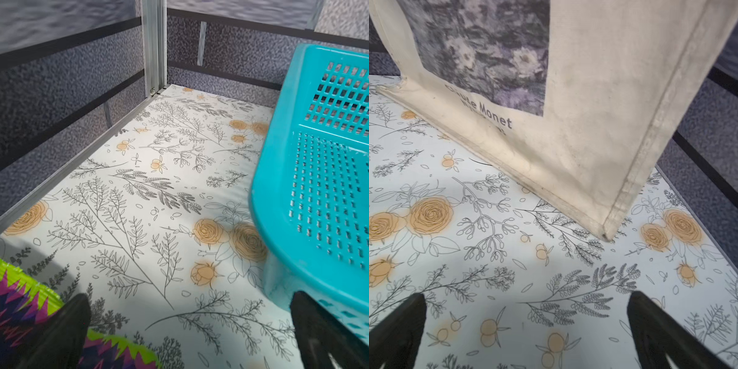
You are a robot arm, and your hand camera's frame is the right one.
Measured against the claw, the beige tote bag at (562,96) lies right.
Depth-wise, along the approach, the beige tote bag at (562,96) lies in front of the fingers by 5 inches.
